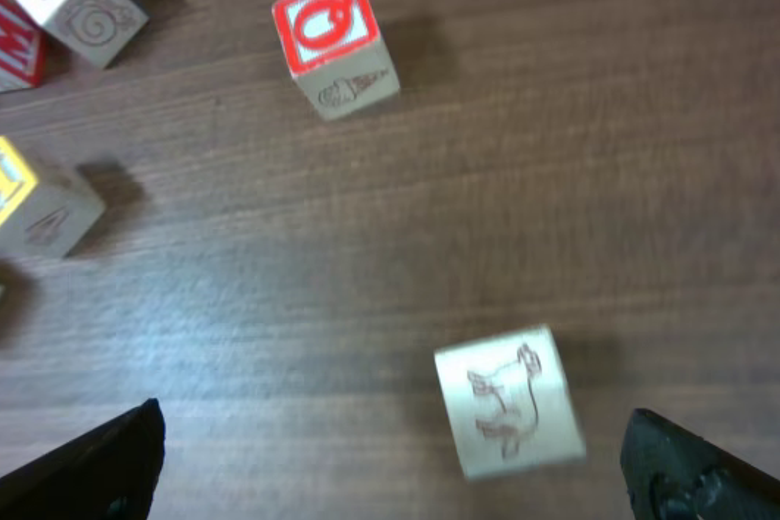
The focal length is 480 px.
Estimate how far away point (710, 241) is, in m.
0.139
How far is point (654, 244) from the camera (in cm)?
14.2
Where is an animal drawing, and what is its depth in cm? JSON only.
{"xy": [504, 385], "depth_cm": 11.5}
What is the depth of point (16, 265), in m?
0.195
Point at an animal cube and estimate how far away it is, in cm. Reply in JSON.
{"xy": [341, 66], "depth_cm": 14.8}
